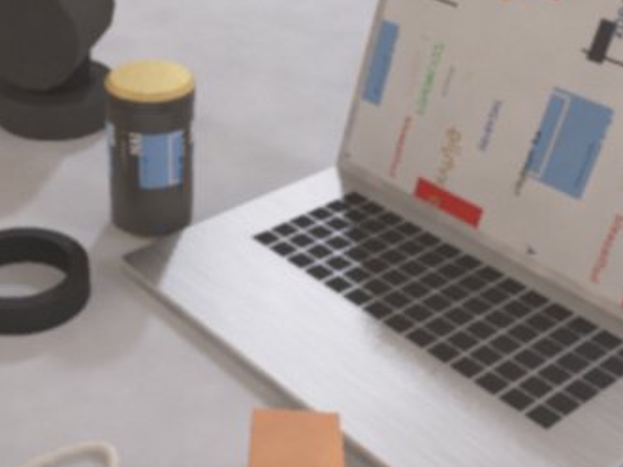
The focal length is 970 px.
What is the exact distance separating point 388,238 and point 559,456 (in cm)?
23.5

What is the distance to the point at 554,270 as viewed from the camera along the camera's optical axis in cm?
72.0

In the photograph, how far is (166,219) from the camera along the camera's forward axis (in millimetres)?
737

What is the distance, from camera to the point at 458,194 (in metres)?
0.765

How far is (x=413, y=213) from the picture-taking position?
2.582 feet

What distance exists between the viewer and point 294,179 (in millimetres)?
843

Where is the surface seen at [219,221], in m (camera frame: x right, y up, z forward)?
(-0.072, 0.010, 0.755)

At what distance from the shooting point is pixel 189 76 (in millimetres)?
710

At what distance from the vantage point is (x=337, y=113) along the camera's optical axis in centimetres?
95.6

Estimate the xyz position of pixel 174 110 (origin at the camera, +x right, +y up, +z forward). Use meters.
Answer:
(-0.098, 0.087, 0.693)

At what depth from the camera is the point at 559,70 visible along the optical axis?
2.284 ft
